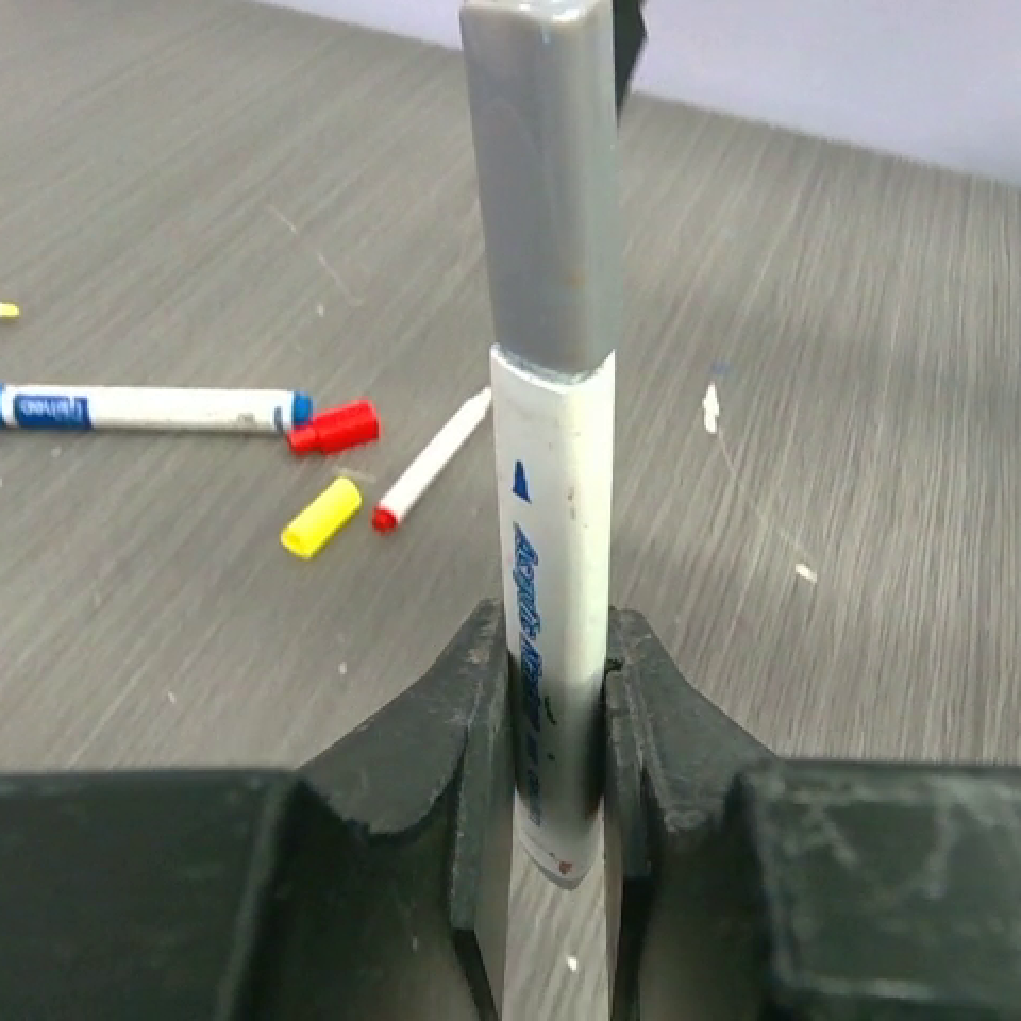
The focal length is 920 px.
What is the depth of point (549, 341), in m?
0.083
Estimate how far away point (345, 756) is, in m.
0.084
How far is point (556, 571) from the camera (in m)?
0.100
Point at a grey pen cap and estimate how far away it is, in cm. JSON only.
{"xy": [543, 192], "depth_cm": 7.4}
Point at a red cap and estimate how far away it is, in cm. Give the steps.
Location: (335, 426)
Opposite edges: (287, 444), (377, 418)
Size in the image = sqrt((377 - 287)^2 + (444 - 418)^2) = 94 px
Real size ≈ 3.4 cm
Distance = focal length * real size / size in the image = 920 * 3.4 / 94 = 33.3 cm
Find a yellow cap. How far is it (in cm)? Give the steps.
Location: (317, 517)
Opposite edges: (289, 553), (356, 485)
Size in the image = sqrt((356 - 289)^2 + (553 - 485)^2) = 95 px
Real size ≈ 3.4 cm
Distance = focal length * real size / size in the image = 920 * 3.4 / 95 = 32.9 cm
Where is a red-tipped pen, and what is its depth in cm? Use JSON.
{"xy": [432, 456], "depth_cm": 34.4}
